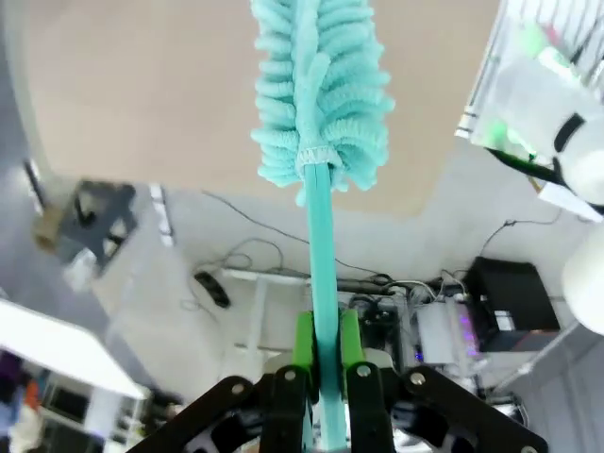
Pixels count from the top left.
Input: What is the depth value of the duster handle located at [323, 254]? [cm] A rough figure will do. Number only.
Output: 13
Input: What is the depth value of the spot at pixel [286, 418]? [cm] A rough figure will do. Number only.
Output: 8
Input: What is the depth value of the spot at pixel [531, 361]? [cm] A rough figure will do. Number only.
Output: 269
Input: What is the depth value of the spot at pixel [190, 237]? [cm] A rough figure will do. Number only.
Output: 183
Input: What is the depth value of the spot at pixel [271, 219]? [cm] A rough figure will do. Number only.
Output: 170
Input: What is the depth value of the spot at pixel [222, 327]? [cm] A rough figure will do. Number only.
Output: 247
